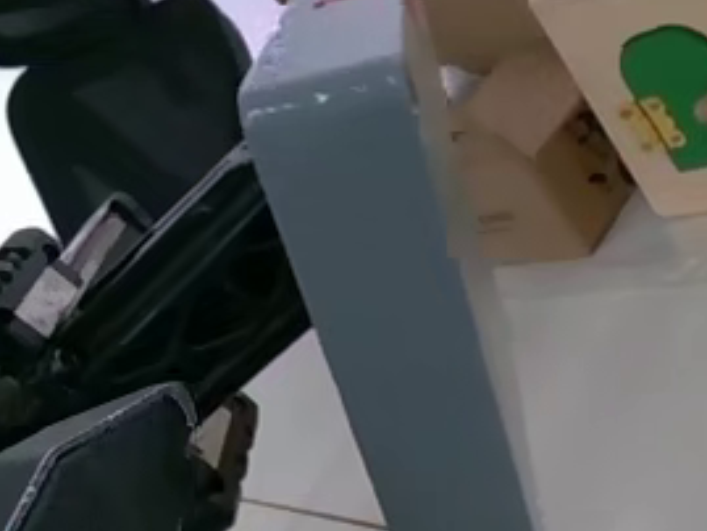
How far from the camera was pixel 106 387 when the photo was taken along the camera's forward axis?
0.176 m

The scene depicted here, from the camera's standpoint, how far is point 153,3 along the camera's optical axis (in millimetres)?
1004

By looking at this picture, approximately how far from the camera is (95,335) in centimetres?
17.3

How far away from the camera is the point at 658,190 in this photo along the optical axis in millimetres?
457

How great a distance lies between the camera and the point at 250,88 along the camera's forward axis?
94 mm

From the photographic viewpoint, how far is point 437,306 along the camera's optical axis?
3.77 inches

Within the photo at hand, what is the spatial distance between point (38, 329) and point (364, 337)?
8.8 cm

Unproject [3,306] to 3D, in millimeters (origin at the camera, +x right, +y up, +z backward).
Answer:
(-55, -7, -169)

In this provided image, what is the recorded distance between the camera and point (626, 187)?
0.497 metres

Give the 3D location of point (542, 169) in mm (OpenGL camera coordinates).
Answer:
(91, 45, -484)

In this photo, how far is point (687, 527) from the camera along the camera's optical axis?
31.4 centimetres

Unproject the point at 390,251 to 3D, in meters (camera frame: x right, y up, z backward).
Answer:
(0.004, 0.001, -0.094)

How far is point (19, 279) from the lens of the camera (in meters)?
0.172

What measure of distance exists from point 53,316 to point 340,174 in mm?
95
